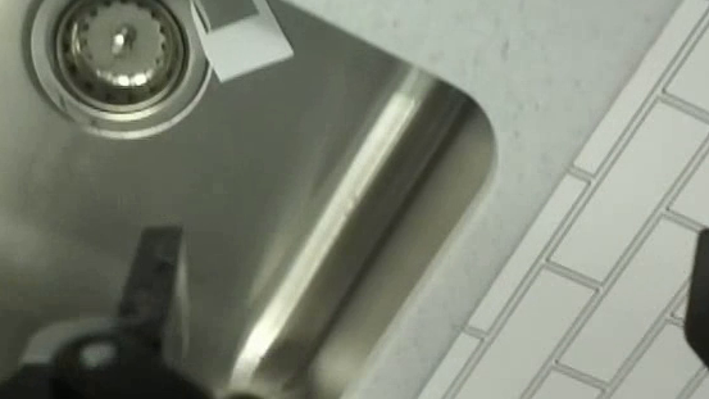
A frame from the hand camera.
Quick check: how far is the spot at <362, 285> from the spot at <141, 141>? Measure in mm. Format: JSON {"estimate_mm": 171}
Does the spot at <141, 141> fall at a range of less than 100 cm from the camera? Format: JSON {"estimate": true}
